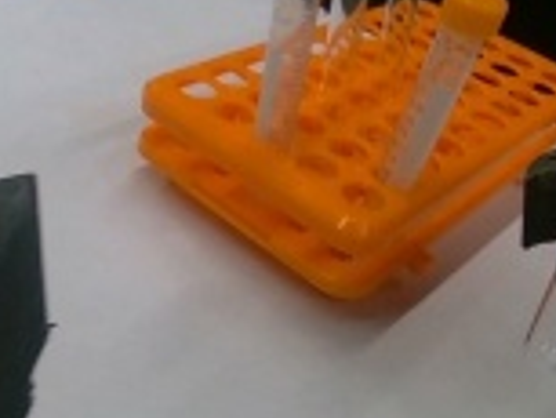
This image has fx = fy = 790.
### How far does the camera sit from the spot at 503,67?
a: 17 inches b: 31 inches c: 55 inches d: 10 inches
a

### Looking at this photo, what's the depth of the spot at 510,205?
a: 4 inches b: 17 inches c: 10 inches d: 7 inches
b

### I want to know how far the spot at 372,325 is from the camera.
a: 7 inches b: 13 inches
b

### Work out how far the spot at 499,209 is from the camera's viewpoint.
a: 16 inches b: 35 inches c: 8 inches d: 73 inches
a

